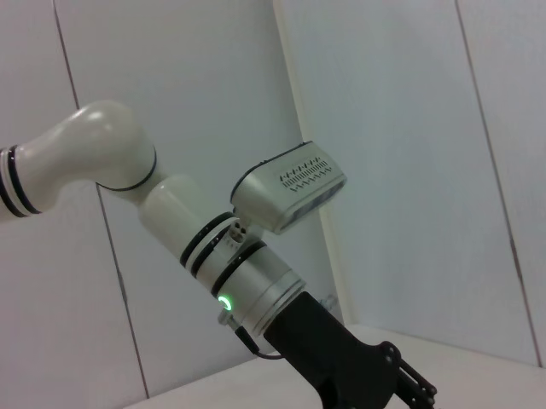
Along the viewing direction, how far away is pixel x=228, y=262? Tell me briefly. 380 millimetres, roughly.
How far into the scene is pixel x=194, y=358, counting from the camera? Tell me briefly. 830 millimetres, roughly.
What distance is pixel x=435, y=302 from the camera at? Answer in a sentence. It's about 740 millimetres away.
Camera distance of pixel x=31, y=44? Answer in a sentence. It's 729 millimetres away.
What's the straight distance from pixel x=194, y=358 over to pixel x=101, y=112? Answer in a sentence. I get 554 millimetres.
